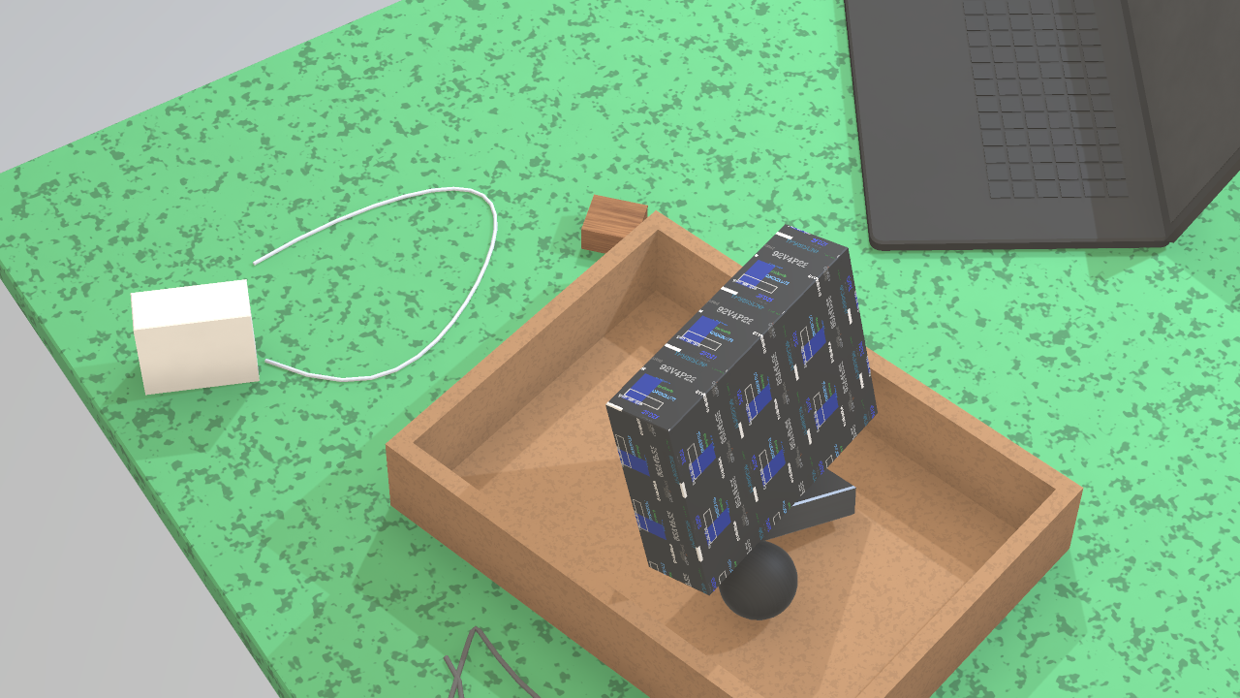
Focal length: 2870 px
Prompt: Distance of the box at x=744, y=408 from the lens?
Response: 1.95 metres.

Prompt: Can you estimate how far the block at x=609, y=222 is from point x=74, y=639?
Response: 0.96 metres.

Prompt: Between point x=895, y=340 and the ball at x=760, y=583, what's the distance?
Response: 0.29 metres.

